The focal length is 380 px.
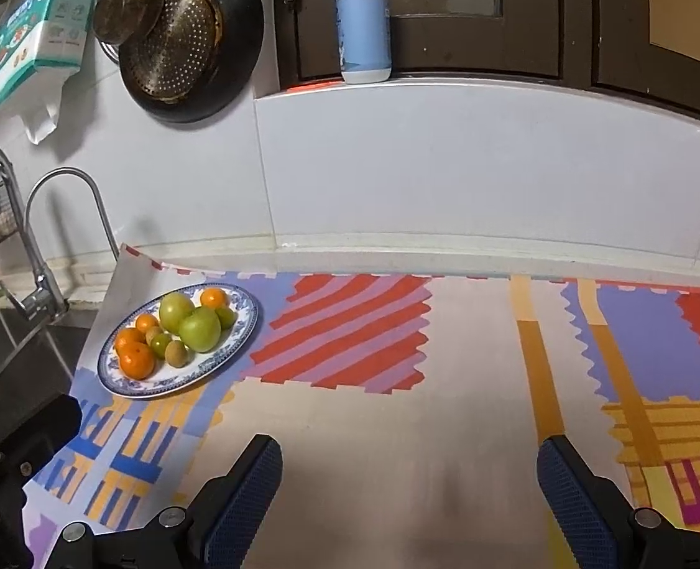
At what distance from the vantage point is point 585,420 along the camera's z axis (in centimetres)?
25.9

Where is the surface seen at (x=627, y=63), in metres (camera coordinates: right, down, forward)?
(0.327, -0.297, 0.329)

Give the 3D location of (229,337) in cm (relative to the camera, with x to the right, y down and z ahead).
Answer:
(-13.5, 5.5, 41.0)

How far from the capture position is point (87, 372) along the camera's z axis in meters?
0.43

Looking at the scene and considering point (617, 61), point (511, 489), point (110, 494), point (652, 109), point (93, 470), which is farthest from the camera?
point (617, 61)

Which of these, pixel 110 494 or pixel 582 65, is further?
pixel 582 65

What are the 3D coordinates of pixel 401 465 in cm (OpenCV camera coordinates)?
(3.5, 13.2, 25.6)

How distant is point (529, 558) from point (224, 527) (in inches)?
8.26

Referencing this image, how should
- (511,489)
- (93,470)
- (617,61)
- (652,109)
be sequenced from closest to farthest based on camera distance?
1. (511,489)
2. (93,470)
3. (652,109)
4. (617,61)

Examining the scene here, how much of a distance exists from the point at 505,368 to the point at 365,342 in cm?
14.2

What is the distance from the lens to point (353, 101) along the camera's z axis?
1.312ft

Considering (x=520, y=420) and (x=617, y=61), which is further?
(x=617, y=61)

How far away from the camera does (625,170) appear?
0.35m

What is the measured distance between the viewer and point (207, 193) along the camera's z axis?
0.51 m

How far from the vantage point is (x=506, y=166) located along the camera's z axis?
15.51 inches

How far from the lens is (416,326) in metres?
0.40

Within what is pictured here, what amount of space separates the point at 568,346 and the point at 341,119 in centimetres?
35.1

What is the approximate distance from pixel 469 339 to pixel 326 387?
151 mm

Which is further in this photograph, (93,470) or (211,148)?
(211,148)

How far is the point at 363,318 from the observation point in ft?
1.39

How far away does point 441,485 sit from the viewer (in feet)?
0.78

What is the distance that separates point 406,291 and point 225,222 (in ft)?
0.90

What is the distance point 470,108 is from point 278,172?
0.24 meters
